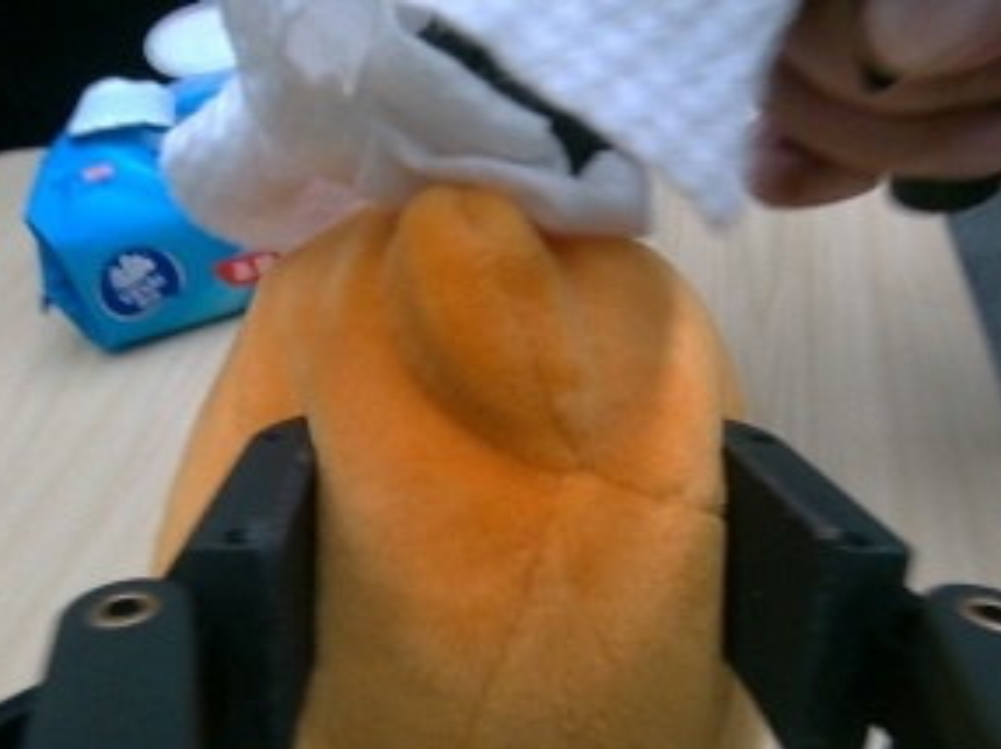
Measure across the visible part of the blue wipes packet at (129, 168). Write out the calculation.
Physical size ≈ 11.4 cm
Endpoints: (106, 80), (173, 330)
Size in the image = sqrt((173 - 106)^2 + (330 - 80)^2) = 259 px
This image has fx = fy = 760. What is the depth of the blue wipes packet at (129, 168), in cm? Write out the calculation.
Distance = focal length * physical size / size in the image = 760 * 11.4 / 259 = 33.5 cm
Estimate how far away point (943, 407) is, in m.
0.227
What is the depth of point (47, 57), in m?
1.210
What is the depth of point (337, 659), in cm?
8.2
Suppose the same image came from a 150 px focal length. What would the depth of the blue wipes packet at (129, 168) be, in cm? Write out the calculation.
Distance = focal length * physical size / size in the image = 150 * 11.4 / 259 = 6.6 cm
